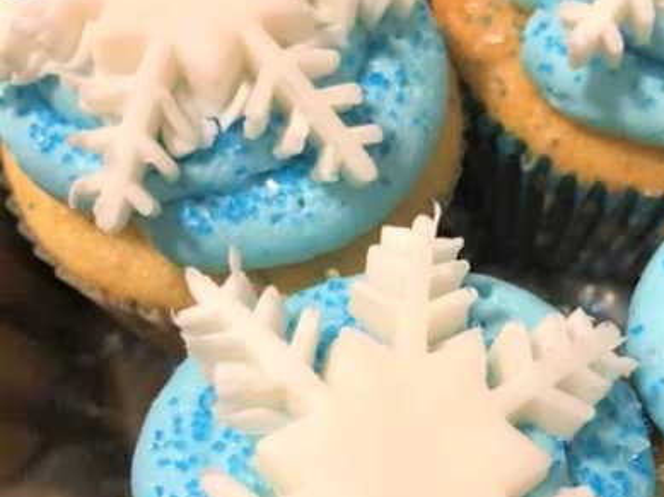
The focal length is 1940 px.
(1) what depth is the fondant snowflake near (x=395, y=479) at
[a] 40.5 centimeters [b] 21.9 centimeters
Solution: b
(2) Find the real distance, not the image one, between the dark brown cupcake liner near (x=555, y=210) and the fondant snowflake near (x=395, y=479).
[a] 28.9 centimeters [b] 16.3 centimeters [c] 9.2 centimeters
Solution: c
